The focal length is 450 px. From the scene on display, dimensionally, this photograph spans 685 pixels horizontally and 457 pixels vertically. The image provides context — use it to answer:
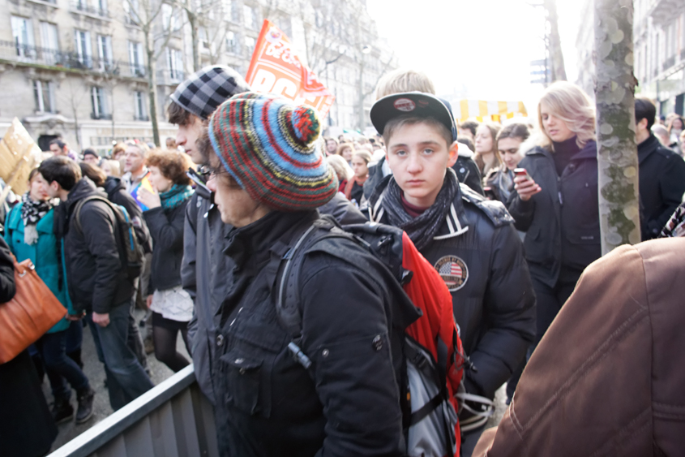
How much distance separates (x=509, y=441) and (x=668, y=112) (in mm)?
37896

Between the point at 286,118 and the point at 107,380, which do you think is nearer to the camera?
the point at 286,118

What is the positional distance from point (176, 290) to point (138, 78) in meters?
35.7

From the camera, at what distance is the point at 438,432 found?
4.72ft

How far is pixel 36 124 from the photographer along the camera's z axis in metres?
28.9

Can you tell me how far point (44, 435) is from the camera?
2.95 metres

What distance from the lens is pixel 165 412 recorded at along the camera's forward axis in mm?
2014

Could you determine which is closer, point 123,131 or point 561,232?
point 561,232

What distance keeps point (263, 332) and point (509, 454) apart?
75 centimetres

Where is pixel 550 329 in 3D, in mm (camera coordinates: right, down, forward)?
(343, 166, 748)

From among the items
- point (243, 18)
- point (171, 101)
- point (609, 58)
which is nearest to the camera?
point (609, 58)

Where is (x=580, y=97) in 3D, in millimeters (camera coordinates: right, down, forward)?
(1640, -907, 3129)

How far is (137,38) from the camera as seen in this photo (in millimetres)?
34469

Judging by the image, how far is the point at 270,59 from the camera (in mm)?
5137

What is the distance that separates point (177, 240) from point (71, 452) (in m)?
2.28

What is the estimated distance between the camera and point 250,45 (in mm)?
40562

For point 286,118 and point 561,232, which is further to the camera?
point 561,232

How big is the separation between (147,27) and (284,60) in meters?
18.3

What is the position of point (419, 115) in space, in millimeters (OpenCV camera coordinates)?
(337, -492, 1980)

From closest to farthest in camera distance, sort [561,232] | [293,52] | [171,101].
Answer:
[171,101], [561,232], [293,52]

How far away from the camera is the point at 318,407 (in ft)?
4.41

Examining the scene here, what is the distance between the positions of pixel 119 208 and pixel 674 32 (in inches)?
1487

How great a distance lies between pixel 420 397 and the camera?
4.65ft
